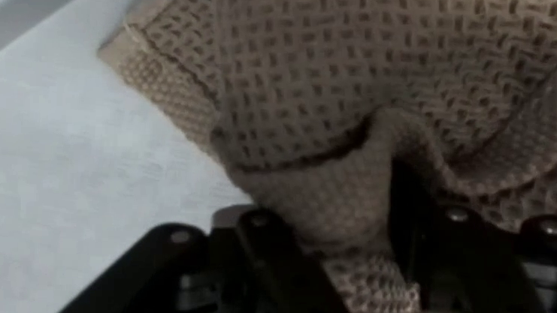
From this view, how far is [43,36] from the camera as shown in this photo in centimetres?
16.5

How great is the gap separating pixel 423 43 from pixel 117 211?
0.380 feet

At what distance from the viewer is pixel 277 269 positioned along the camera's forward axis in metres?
0.104

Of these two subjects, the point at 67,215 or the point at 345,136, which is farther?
the point at 67,215

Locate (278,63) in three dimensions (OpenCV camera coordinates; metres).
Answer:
(0.000, -0.023, 0.136)

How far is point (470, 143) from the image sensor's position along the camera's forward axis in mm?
154

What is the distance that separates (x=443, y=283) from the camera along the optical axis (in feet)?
0.360

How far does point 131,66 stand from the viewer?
0.165 m

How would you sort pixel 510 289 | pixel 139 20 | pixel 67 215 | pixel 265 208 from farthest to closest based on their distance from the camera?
pixel 67 215 → pixel 139 20 → pixel 265 208 → pixel 510 289

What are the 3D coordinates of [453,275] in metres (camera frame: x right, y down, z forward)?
(0.031, 0.021, 0.103)

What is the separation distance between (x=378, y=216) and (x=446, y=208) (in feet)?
0.052

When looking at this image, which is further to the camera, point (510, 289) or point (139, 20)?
point (139, 20)

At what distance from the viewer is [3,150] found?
7.03 inches

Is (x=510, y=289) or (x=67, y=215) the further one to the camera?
(x=67, y=215)

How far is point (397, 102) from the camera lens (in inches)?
5.63

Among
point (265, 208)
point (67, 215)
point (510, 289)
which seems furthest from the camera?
point (67, 215)

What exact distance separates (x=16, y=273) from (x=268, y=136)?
12.1cm

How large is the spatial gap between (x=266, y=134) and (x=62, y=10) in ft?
0.255

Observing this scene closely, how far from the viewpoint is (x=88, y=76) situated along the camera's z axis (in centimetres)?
17.1

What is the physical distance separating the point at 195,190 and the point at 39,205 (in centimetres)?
5.6

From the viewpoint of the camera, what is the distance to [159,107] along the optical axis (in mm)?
169

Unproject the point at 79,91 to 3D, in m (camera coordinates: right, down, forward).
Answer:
(-0.065, -0.021, 0.172)

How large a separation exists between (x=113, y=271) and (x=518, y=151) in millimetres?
107
